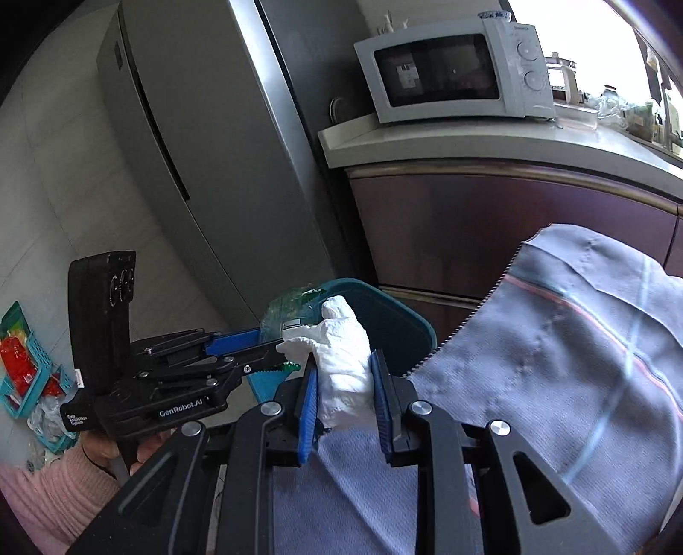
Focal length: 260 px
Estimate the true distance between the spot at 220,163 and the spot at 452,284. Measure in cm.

I'd say 63.6 cm.

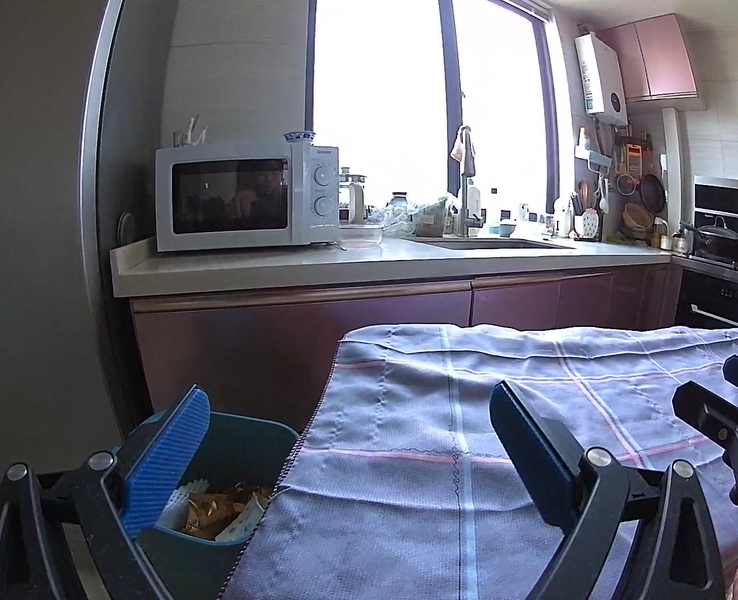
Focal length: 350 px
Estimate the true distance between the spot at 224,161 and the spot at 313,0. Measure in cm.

I'd say 99.7 cm.

